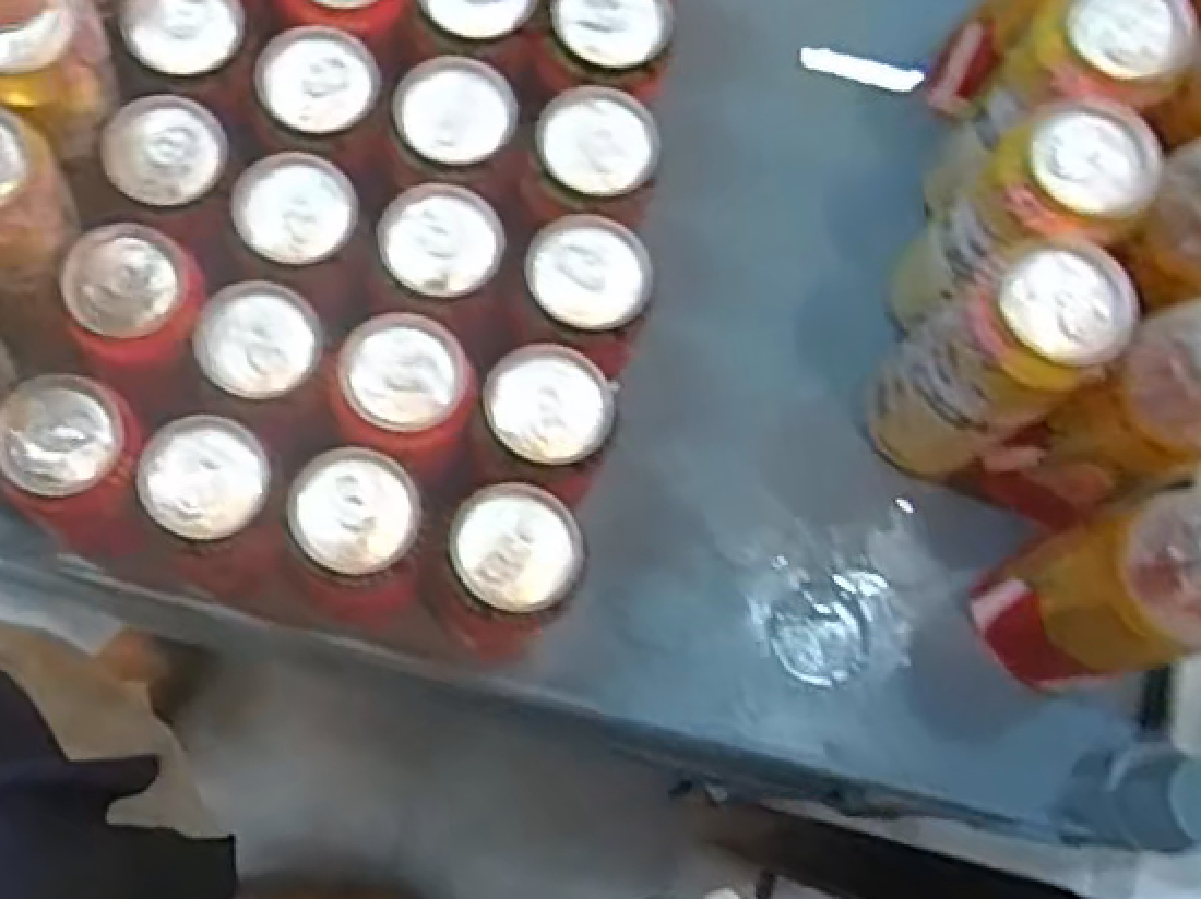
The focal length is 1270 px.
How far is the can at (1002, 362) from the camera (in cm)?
59.0
